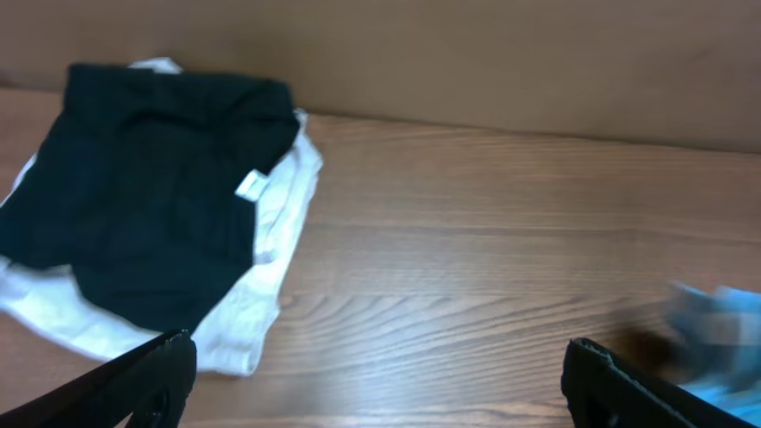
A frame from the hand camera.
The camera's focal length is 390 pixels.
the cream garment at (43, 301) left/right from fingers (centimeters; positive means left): +29.0
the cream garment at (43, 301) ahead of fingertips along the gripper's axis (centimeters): 19.0
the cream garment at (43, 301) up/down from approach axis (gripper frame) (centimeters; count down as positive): +13.8
